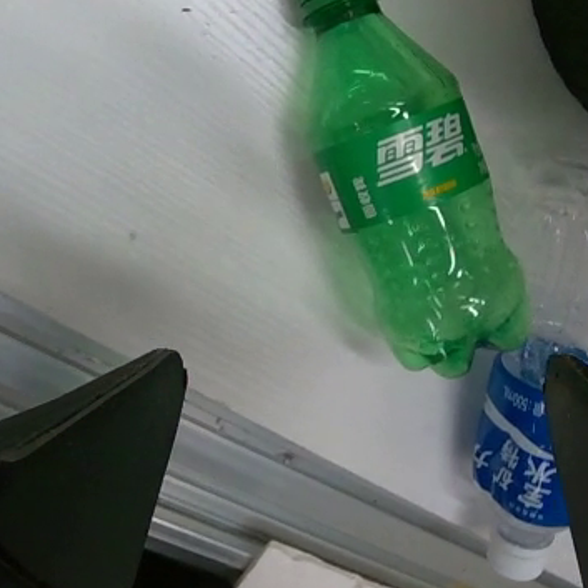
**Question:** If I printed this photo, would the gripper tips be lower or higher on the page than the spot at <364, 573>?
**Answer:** higher

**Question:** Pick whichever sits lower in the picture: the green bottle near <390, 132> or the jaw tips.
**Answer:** the jaw tips

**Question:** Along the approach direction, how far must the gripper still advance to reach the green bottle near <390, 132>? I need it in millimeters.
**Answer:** approx. 100 millimeters

